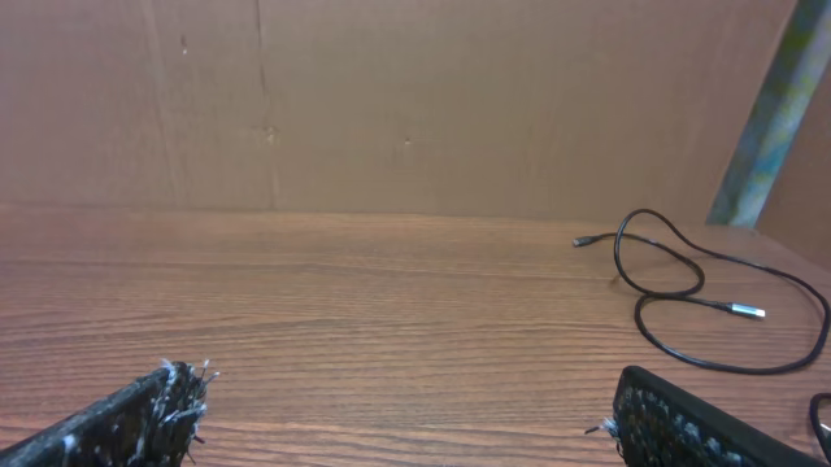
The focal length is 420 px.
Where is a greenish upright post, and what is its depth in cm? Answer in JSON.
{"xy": [773, 117], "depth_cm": 59.7}
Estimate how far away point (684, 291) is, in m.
0.478
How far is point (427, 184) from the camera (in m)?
0.626
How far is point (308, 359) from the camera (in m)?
0.356
